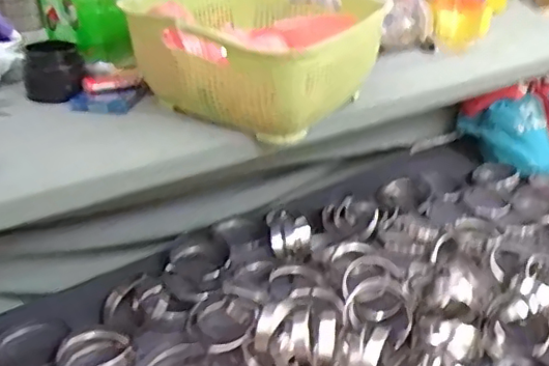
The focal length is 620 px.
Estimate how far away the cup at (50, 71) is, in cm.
69.9
